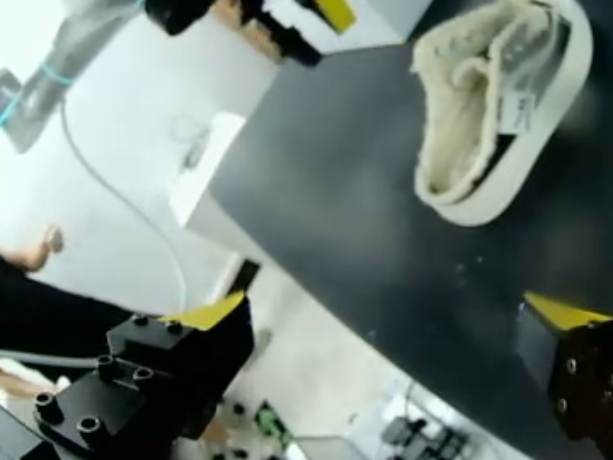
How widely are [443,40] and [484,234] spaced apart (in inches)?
6.68

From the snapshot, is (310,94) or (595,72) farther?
(310,94)

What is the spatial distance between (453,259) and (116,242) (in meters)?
1.657

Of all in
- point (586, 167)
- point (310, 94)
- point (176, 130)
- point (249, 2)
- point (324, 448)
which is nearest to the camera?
point (586, 167)

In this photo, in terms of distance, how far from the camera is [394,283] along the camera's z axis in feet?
1.042

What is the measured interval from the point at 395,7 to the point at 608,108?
0.347 meters

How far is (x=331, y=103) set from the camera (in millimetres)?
537

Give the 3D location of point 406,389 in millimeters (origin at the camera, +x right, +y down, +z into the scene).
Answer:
(259, 466, 940)

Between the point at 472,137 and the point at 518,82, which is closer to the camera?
the point at 518,82

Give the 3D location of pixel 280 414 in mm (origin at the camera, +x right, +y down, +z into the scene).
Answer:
(-153, 812, 1444)

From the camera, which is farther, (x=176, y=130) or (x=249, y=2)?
(x=176, y=130)

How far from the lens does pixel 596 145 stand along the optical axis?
0.207 m

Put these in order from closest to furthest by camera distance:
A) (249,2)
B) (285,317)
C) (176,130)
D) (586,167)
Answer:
(586,167), (249,2), (176,130), (285,317)

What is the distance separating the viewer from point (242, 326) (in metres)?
0.110

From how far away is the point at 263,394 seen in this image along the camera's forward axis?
1581 mm

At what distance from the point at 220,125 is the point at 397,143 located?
47.65 inches

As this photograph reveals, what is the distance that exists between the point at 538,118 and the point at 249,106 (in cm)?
151.7

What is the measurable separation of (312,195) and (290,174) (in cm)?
8.3

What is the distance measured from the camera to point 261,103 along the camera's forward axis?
771mm

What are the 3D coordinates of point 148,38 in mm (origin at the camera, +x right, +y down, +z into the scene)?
(-718, -762, 1283)

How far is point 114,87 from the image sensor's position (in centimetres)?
130.8

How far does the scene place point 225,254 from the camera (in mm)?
1832

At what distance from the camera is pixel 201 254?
1778 millimetres
